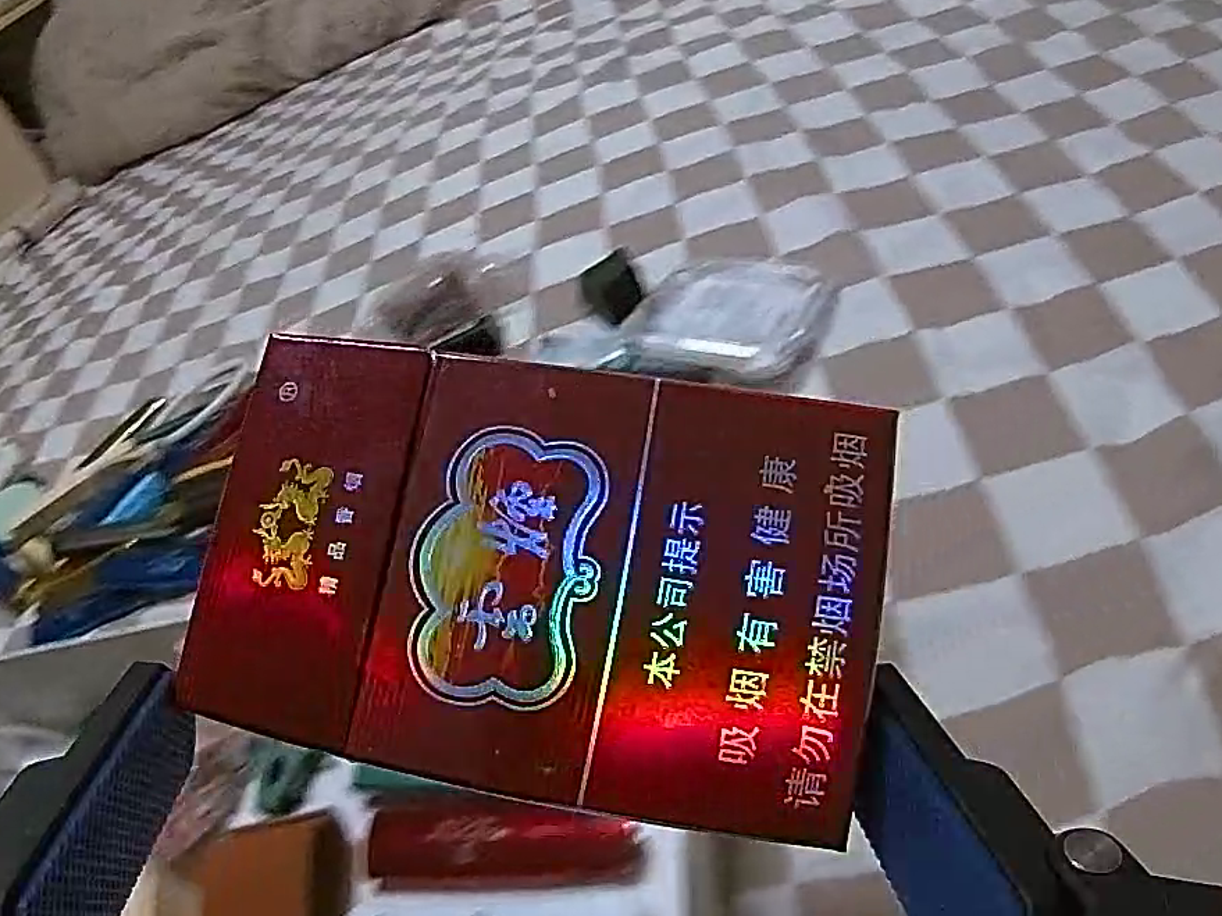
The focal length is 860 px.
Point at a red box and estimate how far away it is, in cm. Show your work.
Position in the image: (619, 588)
Opposite edges: (507, 794), (572, 370)
Size in pixels = sqrt((572 - 507)**2 + (794 - 370)**2) = 429 px
Physical size ~ 5.3 cm
Depth = focal length * physical size / size in pixels = 860 * 5.3 / 429 = 10.6 cm
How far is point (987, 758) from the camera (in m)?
0.18
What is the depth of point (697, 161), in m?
0.45
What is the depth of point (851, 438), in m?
0.10
